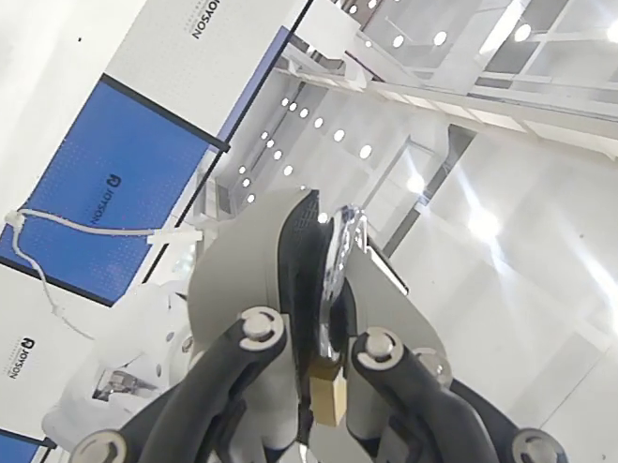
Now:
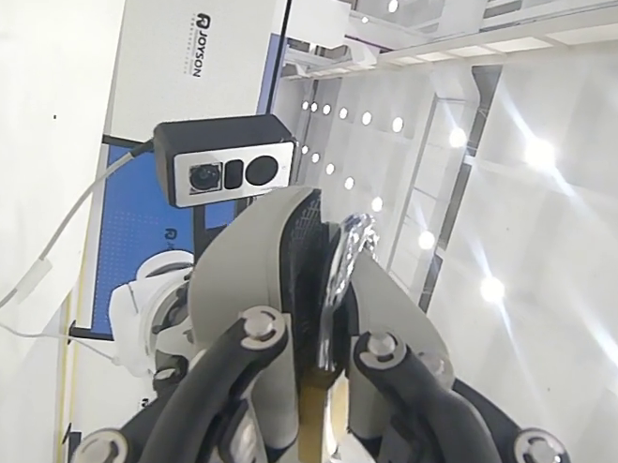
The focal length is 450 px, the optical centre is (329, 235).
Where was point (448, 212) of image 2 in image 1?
[386, 248]
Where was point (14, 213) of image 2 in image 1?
[12, 123]
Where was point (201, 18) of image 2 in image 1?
out of view
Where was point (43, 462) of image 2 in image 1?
out of view
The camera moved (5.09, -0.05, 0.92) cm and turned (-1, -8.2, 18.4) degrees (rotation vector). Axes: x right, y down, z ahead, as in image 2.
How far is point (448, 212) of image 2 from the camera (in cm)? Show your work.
Same point in image 1: (386, 248)
Lens distortion: small
Corrected for the turn = (386, 248) rotated by (1, 8.2, -18.4) degrees = (452, 211)
Disparity in x = 452 - 448 = 4 px, too small to triangulate
Depth by eye ≈ 544.3 cm
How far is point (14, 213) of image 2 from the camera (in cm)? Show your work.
Same point in image 1: (12, 123)
Lens distortion: too large to triangulate
Depth by eye ≈ 37.7 cm
